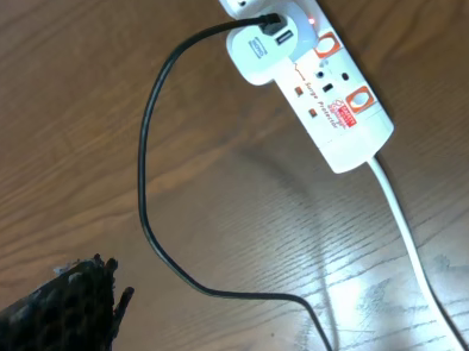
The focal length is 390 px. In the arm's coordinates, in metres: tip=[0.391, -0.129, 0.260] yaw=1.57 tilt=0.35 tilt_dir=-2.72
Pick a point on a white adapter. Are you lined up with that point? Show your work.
White adapter: pixel (292, 55)
Where the gripper would land: (334, 147)
Gap right in the image ≈ -0.032 m
Gap up in the image ≈ 0.075 m
Image right, in the arm's axes = (cos(yaw), sin(yaw)) = (cos(1.57), sin(1.57)) = (0.001, 1.000)
Image up, in the arm's axes = (-sin(yaw), cos(yaw)) = (-1.000, 0.001)
Move = gap right × image right + gap up × image up = -0.032 × (0.001, 1.000) + 0.075 × (-1.000, 0.001) = (-0.075, -0.032) m
Goal = tip + move = (0.391, -0.129) + (-0.075, -0.032) = (0.316, -0.161) m
Length of the move = √((-0.075)² + (-0.032)²) = 0.082 m
Lined up (within 0.02 m)? 0.082 ≥ 0.02, so no
